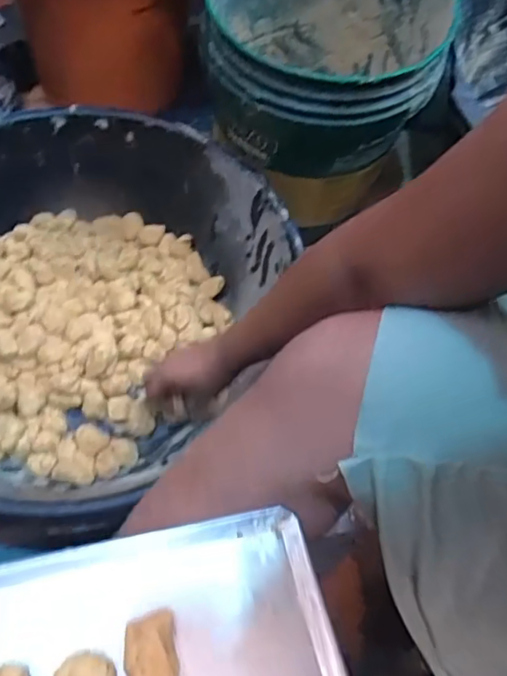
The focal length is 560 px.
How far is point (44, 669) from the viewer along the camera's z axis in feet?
1.007

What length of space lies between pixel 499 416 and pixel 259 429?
0.159 metres

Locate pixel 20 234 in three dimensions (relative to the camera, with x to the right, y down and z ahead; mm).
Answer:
(-345, -152, 800)

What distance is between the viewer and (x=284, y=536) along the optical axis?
0.364m

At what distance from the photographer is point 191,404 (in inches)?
25.98

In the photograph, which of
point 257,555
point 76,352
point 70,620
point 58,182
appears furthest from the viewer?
point 58,182

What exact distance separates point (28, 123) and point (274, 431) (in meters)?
0.593

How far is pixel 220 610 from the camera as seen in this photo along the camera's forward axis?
0.335 metres

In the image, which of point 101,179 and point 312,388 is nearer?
point 312,388

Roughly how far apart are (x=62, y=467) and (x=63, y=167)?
17.02 inches

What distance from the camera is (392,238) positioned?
385mm

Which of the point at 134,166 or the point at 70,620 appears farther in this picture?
the point at 134,166

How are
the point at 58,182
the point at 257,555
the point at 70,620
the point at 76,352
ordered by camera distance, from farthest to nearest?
the point at 58,182 > the point at 76,352 > the point at 257,555 > the point at 70,620

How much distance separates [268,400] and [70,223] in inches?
21.31

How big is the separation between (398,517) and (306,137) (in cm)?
44.7

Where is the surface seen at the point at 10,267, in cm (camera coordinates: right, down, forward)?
(-34.5, -9.9, 76.5)

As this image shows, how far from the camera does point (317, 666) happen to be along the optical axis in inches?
12.87

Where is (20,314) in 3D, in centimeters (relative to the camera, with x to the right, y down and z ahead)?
(-30.6, -3.0, 70.6)

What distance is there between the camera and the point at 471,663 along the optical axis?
44.0cm

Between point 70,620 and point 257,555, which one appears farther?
point 257,555

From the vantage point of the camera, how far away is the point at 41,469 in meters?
0.647

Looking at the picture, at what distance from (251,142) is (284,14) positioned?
0.221 m

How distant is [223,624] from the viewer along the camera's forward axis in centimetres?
33.1
